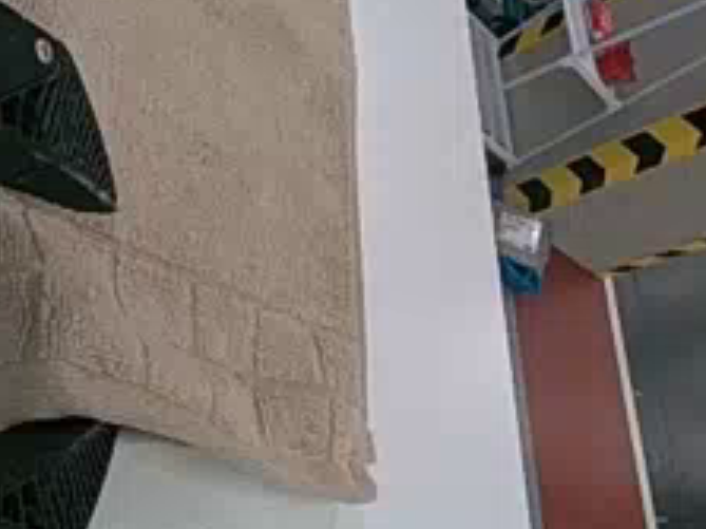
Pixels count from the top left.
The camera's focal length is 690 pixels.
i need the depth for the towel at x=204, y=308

The towel at x=204, y=308 has a depth from the camera of 0.25 metres.

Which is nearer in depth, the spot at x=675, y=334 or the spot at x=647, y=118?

Of the spot at x=675, y=334 and the spot at x=647, y=118, nearest the camera position is the spot at x=647, y=118.

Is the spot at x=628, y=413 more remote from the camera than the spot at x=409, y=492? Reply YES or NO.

YES

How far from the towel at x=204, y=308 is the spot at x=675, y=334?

The estimated distance from the towel at x=204, y=308 to the spot at x=675, y=334 is 3.89 metres.

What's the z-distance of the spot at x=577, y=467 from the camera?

The spot at x=577, y=467 is at a depth of 2.29 metres.

